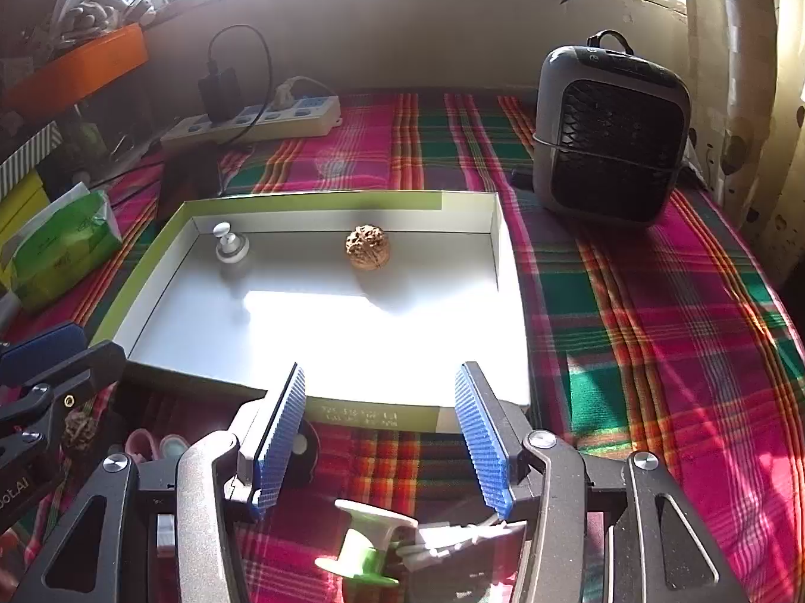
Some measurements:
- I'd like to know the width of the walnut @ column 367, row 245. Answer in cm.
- 2.7 cm
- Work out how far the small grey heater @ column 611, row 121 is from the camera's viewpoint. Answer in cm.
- 18.7 cm
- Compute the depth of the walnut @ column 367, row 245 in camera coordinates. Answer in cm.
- 21.9 cm
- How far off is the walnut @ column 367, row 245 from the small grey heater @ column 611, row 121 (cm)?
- 18.2 cm
